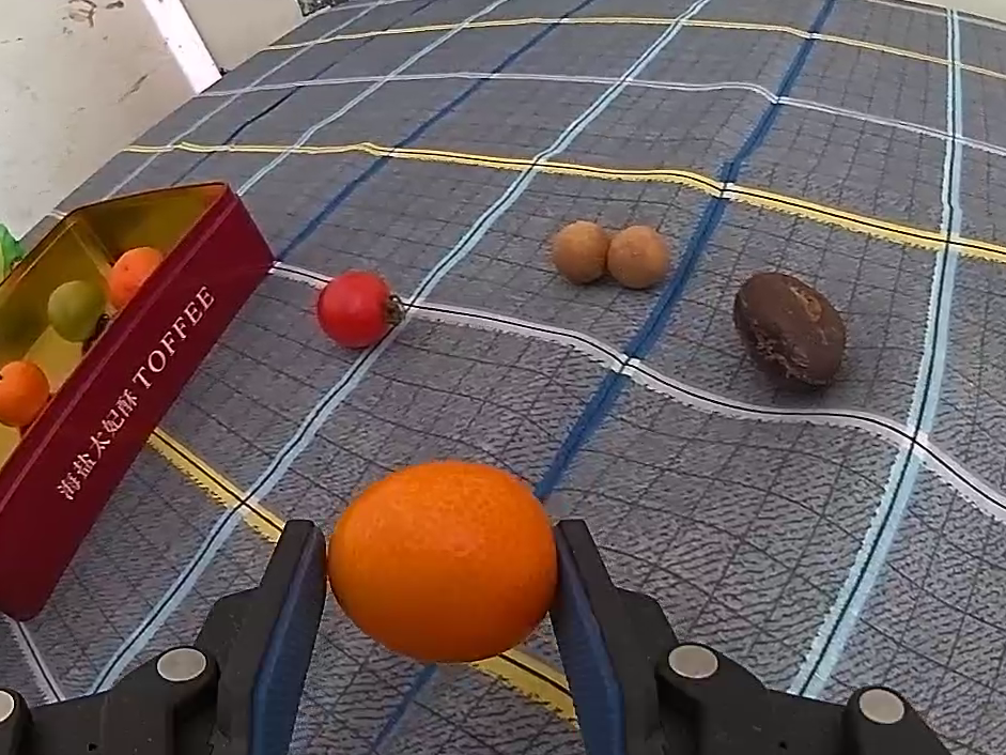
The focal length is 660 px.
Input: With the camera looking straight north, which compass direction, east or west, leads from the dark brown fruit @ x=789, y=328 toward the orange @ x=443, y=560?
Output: west
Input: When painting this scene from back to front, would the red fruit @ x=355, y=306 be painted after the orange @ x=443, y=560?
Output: no
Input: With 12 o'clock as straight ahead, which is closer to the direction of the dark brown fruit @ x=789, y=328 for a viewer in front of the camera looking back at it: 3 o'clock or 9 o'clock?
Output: 9 o'clock
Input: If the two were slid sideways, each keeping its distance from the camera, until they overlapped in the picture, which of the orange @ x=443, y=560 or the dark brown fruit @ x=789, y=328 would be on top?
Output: the orange
